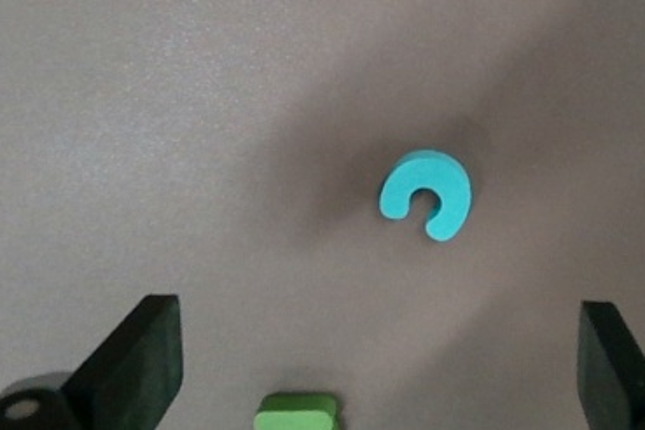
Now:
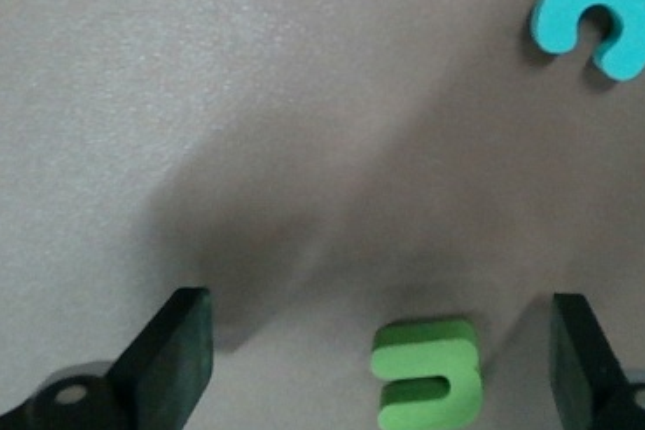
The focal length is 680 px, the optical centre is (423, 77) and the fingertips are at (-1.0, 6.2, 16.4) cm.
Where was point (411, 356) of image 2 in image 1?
[284, 419]
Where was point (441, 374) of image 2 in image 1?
out of view
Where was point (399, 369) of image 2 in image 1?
[275, 428]
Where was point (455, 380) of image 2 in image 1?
out of view
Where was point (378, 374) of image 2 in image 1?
out of view
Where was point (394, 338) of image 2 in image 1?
[273, 405]
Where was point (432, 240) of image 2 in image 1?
[306, 336]
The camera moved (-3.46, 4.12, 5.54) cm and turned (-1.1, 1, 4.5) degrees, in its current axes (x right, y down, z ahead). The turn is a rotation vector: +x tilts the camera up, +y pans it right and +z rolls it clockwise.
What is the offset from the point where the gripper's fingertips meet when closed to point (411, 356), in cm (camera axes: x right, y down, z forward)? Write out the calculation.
In image 1: (284, 419)
Lens distortion: small
Corrected for the turn = (284, 419) rotated by (1.1, -1, -4.5) degrees = (300, 414)
Shift in x = 300 − 411 = -111 px
Pixels from centre = 300 − 423 = -123 px
Depth = (focal length × move right − pixels from centre × move ahead) ÷ shift = (680 × (-3.46) − (-123) × 5.54) ÷ (-111) = (-2352.8 − (-681.42)) ÷ (-111) = -1671.38 ÷ (-111) = 15.1 cm
Right of the camera = (x − centre x) × depth ÷ focal length = (411 − 423) × 15.1 ÷ 680 = -0.3 cm
Down from the camera = (y − centre y) × depth ÷ focal length = (356 − 77) × 15.1 ÷ 680 = 6.2 cm
From the fingertips = (right, down, depth) − fingertips = (-0.3, 6.2, 15.1) − (-1.0, 6.2, 16.4) = (0.7, 0.0, -1.3) cm
Between the fingers? yes
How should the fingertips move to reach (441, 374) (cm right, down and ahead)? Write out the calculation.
In image 1: out of view, so can't triangulate
Depth ≈ 14.9 cm
Right of the camera = (x − centre x) × depth ÷ focal length = (441 − 423) × 14.9 ÷ 680 = 0.4 cm
Down from the camera = (y − centre y) × depth ÷ focal length = (374 − 77) × 14.9 ÷ 680 = 6.5 cm
From the fingertips = (right, down, depth) − fingertips = (0.4, 6.5, 14.9) − (-1.0, 6.2, 16.4) = (1.4, 0.3, -1.5) cm
Between the fingers? yes
